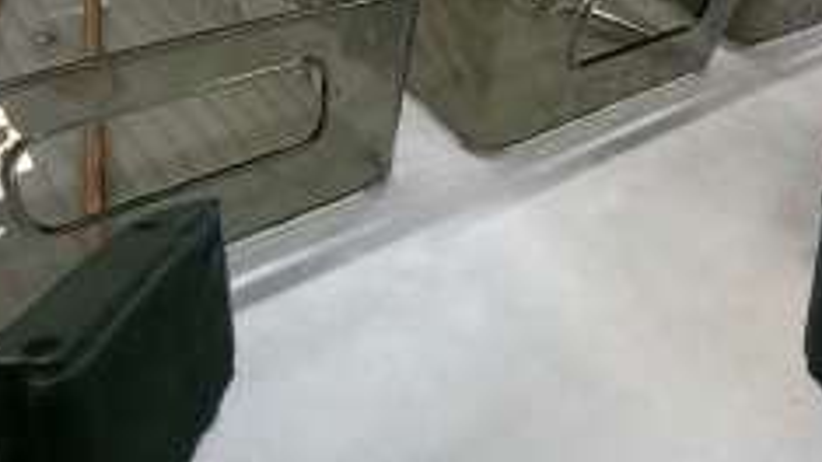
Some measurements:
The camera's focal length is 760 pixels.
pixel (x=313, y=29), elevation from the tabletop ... 7.1 cm
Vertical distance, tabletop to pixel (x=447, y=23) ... 4.3 cm
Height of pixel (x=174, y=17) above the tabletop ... 0.0 cm
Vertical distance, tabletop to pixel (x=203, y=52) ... 7.2 cm
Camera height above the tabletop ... 17.7 cm
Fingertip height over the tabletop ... 9.9 cm
